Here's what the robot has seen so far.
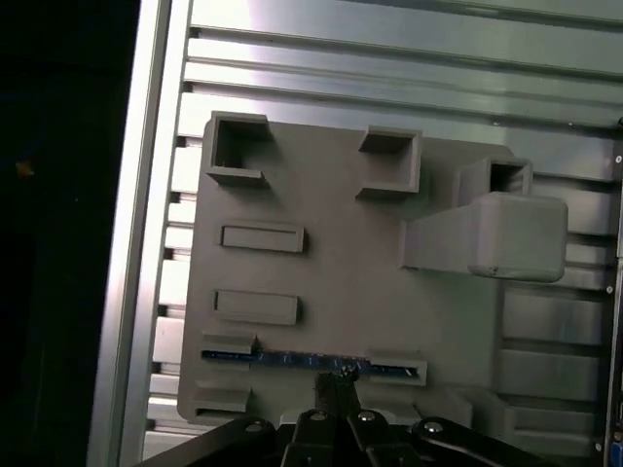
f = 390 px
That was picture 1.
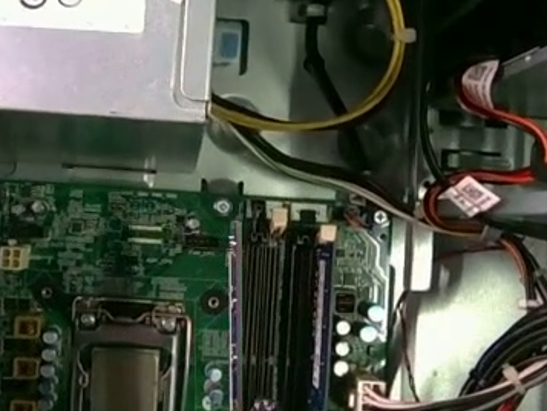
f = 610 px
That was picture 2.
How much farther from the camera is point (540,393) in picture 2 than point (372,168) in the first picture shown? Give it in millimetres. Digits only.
51
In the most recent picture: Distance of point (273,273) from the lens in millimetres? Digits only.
275
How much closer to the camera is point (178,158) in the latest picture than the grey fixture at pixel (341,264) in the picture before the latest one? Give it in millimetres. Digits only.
40
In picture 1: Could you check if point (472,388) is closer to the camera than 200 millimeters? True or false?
false
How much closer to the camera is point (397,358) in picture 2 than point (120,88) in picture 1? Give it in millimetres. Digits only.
764
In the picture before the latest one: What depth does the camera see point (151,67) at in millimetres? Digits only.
272
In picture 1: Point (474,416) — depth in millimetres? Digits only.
248
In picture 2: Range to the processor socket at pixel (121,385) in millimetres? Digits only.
262
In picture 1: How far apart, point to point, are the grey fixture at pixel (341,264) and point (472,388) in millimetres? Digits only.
125
